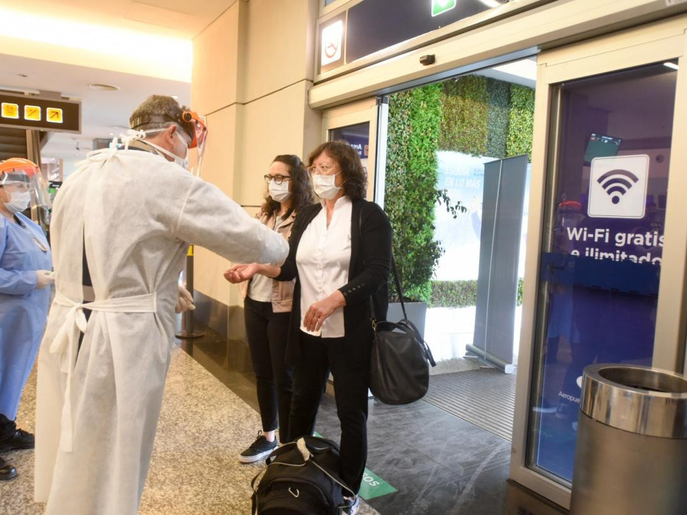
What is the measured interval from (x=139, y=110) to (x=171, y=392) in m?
2.59

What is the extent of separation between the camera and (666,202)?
2029mm

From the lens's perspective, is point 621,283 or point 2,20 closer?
point 621,283

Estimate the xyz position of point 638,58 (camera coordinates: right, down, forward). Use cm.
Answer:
(119, -80, 212)

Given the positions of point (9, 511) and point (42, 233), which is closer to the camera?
point (9, 511)

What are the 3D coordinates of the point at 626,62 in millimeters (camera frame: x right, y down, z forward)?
(1167, -803, 2161)

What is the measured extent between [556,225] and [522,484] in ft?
4.30

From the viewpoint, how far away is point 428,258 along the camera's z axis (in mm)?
5213

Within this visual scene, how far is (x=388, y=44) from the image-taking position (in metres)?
3.46

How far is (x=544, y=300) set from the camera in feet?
8.38

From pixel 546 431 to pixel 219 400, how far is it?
2151 millimetres

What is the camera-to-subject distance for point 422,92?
5.25 meters

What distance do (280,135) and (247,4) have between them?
5.64 ft

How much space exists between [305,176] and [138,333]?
4.98 feet

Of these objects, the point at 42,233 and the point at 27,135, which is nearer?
the point at 42,233

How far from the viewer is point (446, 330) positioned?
5339mm

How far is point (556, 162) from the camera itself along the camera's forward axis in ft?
8.18

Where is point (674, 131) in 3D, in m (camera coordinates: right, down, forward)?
(1.26, -0.48, 2.00)

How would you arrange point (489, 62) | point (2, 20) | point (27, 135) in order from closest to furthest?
point (489, 62)
point (2, 20)
point (27, 135)

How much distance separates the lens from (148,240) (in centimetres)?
144

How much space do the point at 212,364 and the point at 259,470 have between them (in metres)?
1.96

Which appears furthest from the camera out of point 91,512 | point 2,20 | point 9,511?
point 2,20

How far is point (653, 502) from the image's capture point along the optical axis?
152cm
